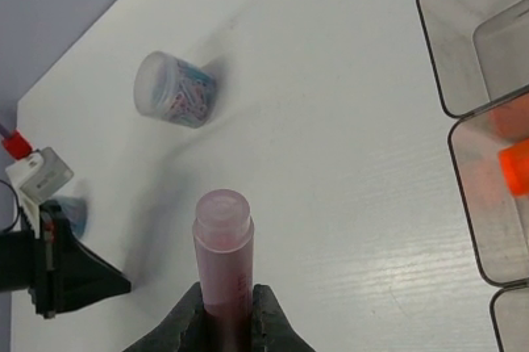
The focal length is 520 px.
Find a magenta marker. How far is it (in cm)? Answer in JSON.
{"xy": [224, 226], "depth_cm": 9.6}
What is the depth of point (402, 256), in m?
0.32
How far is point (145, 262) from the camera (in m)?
0.54
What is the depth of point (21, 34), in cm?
71.8
